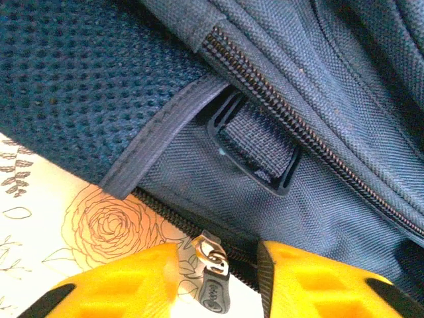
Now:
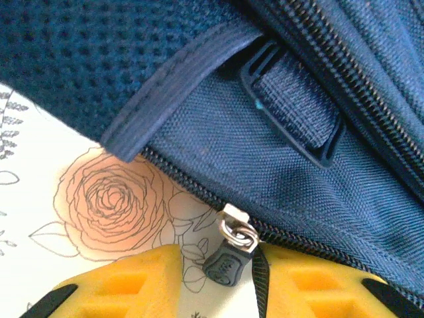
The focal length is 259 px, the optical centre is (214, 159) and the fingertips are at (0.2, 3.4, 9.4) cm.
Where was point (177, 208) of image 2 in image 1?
[169, 229]
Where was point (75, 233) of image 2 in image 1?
[81, 257]
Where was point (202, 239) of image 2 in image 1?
[192, 256]
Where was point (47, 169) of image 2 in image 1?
[55, 203]
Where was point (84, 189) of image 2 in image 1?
[87, 218]
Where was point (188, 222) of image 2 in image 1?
[179, 241]
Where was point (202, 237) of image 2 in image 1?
[192, 254]
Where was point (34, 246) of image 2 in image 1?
[47, 270]
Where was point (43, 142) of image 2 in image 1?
[50, 180]
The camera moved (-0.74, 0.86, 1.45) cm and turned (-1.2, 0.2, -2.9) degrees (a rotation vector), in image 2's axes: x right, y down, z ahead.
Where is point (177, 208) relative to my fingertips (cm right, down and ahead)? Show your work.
Same point in image 1: (169, 229)
Lens distortion: small
With the camera's turn undone = (169, 229) rotated by (1.2, -0.2, 2.9) degrees = (165, 221)
Parallax in y = 221 - 208 = 13 px
Pixels from centre = 221 - 159 = 62 px
Depth = (focal length * move down - pixels from centre * move ahead) / parallax = (259 * 0.86 - 62 * 1.45) / 13 = (222.74 - 89.9) / 13 = 132.84 / 13 = 10.2 cm
Right of the camera = (x - centre x) * depth / focal length = (177 - 214) * 10.2 / 259 = -1.5 cm
Down from the camera = (y - centre y) * depth / focal length = (208 - 159) * 10.2 / 259 = 1.9 cm
Offset = (right, down, depth) - fingertips = (-1.5, 1.9, 10.2) - (0.2, 3.4, 9.4) = (-1.7, -1.5, 0.8) cm
Would closing now pinch that exact spot? maybe
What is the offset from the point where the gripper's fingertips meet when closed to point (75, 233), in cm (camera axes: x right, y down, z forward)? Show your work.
Same point in image 1: (81, 257)
Lens distortion: small
With the camera's turn undone = (81, 257) rotated by (1.2, -0.2, 2.9) degrees = (76, 244)
Parallax in y = 244 - 233 = 11 px
Pixels from centre = 244 - 159 = 85 px
Depth = (focal length * move down - pixels from centre * move ahead) / parallax = (259 * 0.86 - 85 * 1.45) / 11 = (222.74 - 123.25) / 11 = 99.49 / 11 = 9.0 cm
Right of the camera = (x - centre x) * depth / focal length = (75 - 214) * 9.0 / 259 = -4.8 cm
Down from the camera = (y - centre y) * depth / focal length = (233 - 159) * 9.0 / 259 = 2.6 cm
Offset = (right, down, depth) - fingertips = (-4.8, 2.6, 9.0) - (0.2, 3.4, 9.4) = (-5.0, -0.8, -0.4) cm
Would closing now pinch that exact spot? no
